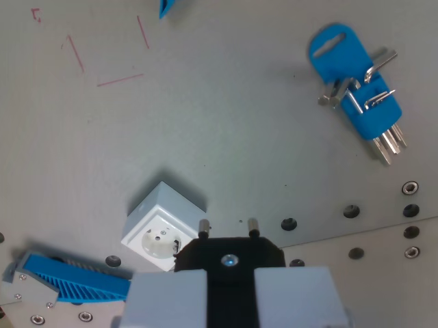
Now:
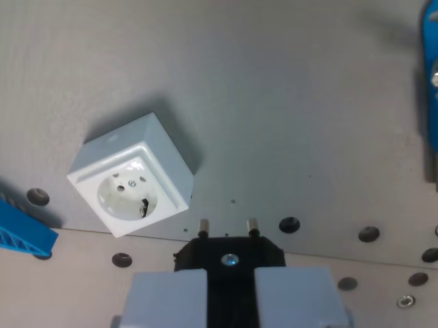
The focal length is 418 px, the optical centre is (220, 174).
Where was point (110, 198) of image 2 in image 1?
[153, 247]
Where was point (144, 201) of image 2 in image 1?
[175, 241]
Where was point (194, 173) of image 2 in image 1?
[206, 211]
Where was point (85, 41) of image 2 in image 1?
[105, 154]
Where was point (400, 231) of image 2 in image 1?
[375, 201]
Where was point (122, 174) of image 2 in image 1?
[153, 229]
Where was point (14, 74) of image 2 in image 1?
[71, 189]
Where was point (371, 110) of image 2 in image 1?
[305, 127]
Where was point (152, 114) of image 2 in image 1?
[162, 182]
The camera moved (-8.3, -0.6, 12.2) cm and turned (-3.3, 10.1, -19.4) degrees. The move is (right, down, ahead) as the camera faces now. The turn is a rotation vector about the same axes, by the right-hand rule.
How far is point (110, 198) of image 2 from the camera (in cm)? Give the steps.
Match in image 1: (153, 247)
Lens distortion: small
Corrected for the turn = (153, 247) rotated by (3.3, -10.1, 19.4) degrees = (59, 186)
Disparity in x = 59 − 110 = -51 px
Pixels from centre = 59 − 220 = -161 px
Depth = (focal length × move right − pixels from centre × move ahead) / disparity = (418 × (-8.3) − (-161) × 12.2) / (-51) = (-3469.4 − (-1964.2)) / (-51) = -1505.2 / (-51) = 29.5 cm
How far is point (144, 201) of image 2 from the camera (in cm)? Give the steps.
Match in image 1: (175, 241)
Lens distortion: small
Corrected for the turn = (175, 241) rotated by (3.3, -10.1, 19.4) degrees = (84, 187)
Disparity in x = 84 − 144 = -60 px
Pixels from centre = 84 − 220 = -136 px
Depth = (focal length × move right − pixels from centre × move ahead) / disparity = (418 × (-8.3) − (-136) × 12.2) / (-60) = (-3469.4 − (-1659.2)) / (-60) = -1810.2 / (-60) = 30.2 cm
